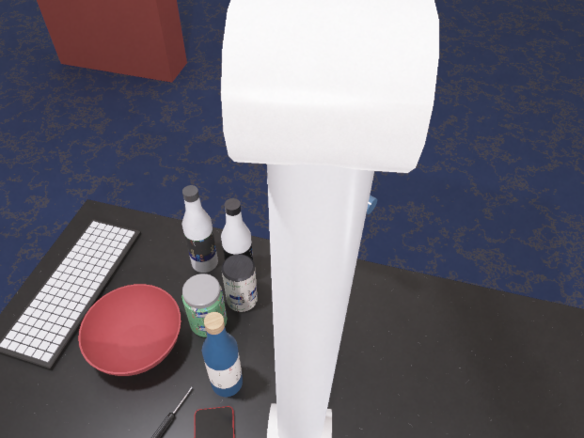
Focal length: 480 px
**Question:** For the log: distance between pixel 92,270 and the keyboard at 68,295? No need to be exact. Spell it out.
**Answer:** seven centimetres

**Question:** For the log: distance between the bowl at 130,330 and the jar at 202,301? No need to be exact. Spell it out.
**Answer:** twenty centimetres

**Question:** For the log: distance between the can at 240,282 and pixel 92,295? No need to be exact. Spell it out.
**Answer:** thirty-four centimetres

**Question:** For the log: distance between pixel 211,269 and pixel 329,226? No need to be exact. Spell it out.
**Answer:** eighty-three centimetres

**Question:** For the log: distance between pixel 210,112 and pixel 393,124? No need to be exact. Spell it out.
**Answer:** two hundred seventy-four centimetres

